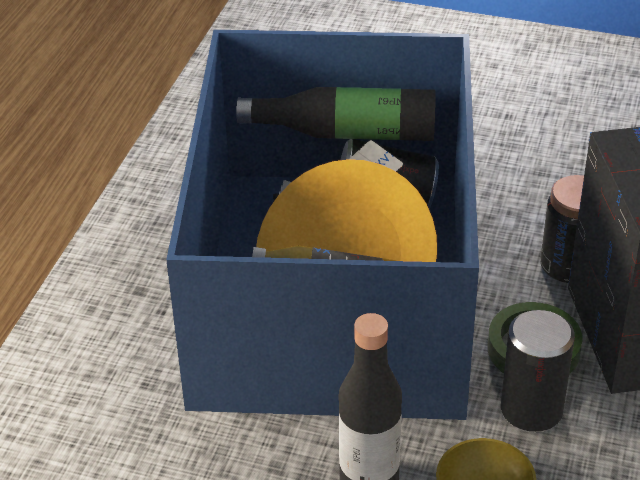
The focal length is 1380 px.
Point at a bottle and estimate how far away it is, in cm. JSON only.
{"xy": [370, 408], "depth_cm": 128.1}
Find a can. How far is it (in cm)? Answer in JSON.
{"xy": [536, 370], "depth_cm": 138.0}
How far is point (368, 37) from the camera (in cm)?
161.5
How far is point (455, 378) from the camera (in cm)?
142.0
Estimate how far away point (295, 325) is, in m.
1.381
